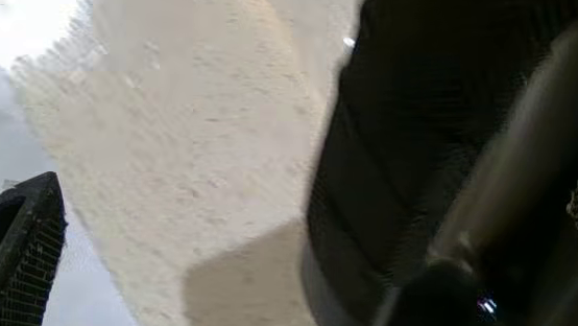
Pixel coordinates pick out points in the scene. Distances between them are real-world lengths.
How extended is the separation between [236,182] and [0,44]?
148 millimetres

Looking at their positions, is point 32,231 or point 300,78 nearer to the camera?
point 32,231

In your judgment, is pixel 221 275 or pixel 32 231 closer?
pixel 32 231

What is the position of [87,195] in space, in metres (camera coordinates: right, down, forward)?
(-0.083, 0.014, 0.272)

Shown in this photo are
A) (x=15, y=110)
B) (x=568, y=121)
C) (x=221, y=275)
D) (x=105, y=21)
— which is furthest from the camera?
(x=105, y=21)

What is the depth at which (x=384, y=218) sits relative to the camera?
0.12 m

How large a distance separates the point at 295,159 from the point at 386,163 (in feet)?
0.59

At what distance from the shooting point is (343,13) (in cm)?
35.8

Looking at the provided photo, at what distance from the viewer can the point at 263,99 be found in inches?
12.29

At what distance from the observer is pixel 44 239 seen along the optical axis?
4.15 inches

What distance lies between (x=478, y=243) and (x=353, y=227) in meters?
0.06

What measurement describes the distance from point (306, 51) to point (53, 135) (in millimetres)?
127

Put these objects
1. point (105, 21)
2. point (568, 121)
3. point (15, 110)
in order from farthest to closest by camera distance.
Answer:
point (105, 21) → point (15, 110) → point (568, 121)

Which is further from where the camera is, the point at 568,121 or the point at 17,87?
the point at 17,87

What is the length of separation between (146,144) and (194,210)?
4.3 cm

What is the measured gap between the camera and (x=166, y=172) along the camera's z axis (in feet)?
0.93

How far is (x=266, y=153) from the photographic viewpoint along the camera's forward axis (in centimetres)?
29.1

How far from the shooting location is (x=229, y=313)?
0.24 metres

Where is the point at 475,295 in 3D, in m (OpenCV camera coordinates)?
(0.049, 0.035, 0.179)

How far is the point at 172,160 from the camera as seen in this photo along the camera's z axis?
28.7 centimetres

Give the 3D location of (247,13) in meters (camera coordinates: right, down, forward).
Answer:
(-0.022, -0.077, 0.356)

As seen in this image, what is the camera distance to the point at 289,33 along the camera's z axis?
1.132 ft
